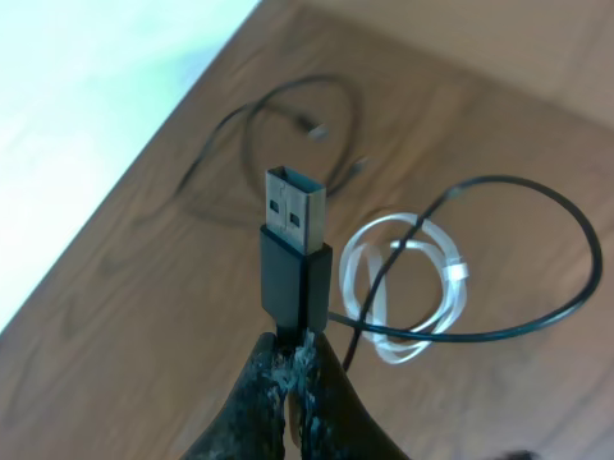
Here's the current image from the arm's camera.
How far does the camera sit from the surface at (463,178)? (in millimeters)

456 millimeters.

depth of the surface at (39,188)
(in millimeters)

486 millimeters.

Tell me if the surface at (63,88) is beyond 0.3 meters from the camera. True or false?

True.

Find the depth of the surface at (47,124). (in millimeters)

454 millimeters.

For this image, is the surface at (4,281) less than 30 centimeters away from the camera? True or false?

False.

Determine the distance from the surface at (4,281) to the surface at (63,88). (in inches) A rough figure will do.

10 inches.

